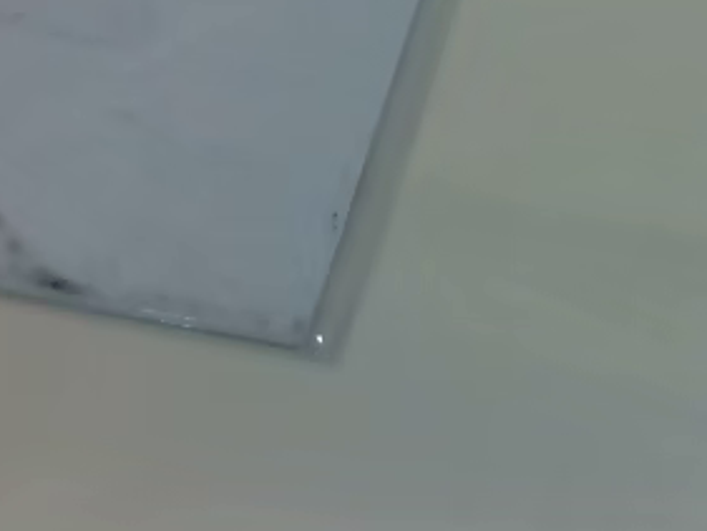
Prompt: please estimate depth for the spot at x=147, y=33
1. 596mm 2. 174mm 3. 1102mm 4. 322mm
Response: 1

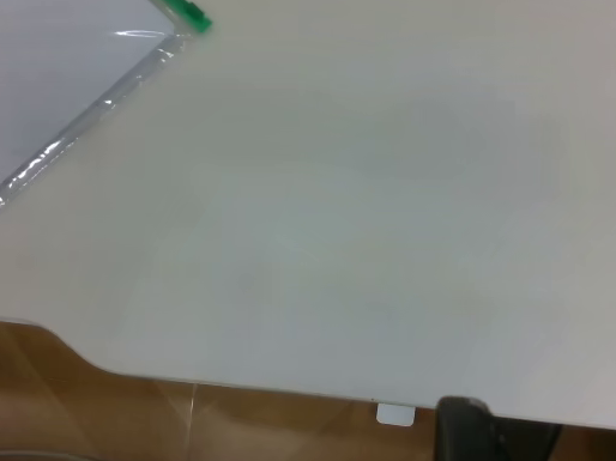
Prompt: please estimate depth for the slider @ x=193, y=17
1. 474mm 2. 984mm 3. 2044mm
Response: 1

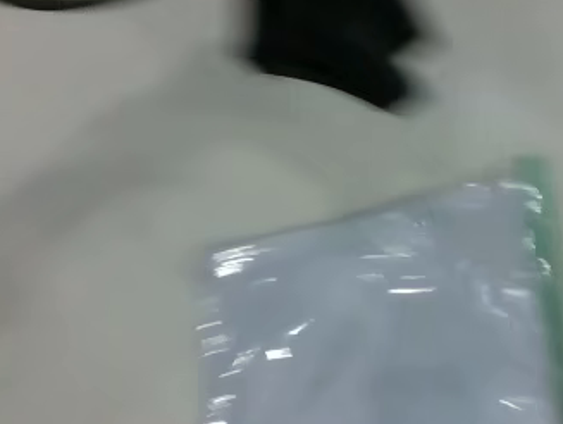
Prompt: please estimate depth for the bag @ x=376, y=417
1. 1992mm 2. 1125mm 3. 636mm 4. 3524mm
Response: 3

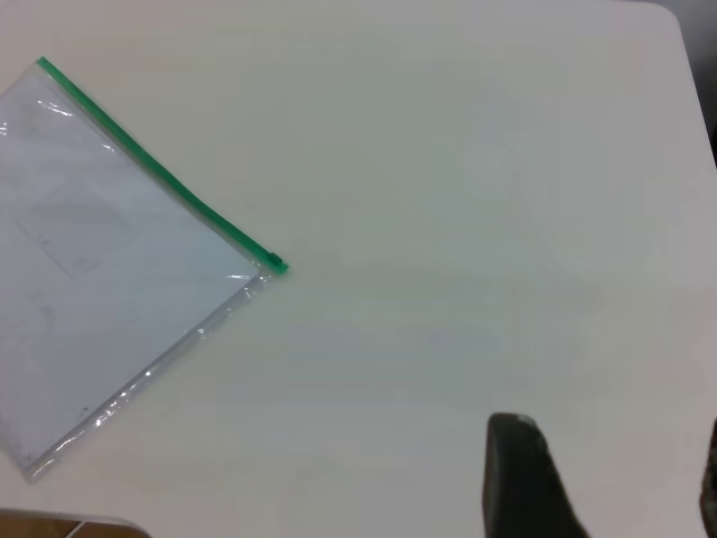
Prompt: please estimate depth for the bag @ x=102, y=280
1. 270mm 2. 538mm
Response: 2

